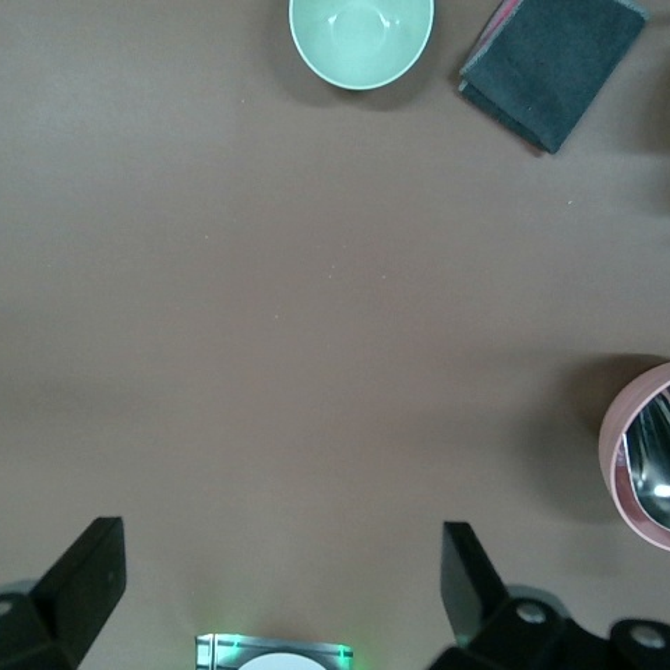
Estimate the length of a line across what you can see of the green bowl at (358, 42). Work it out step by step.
True span ≈ 11.2 cm
Opposite edges: (296, 44), (425, 44)
Span in pixels = 425 - 296 = 129 px
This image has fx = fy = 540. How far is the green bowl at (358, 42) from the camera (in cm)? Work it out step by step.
Distance from the camera = focal length · true span / span in pixels = 540 · 11.2 / 129 = 46.9 cm
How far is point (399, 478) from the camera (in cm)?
61.0
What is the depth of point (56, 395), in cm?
59.8
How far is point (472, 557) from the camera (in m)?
0.126
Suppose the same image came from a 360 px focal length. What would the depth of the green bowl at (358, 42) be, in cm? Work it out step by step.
Distance from the camera = focal length · true span / span in pixels = 360 · 11.2 / 129 = 31.3 cm
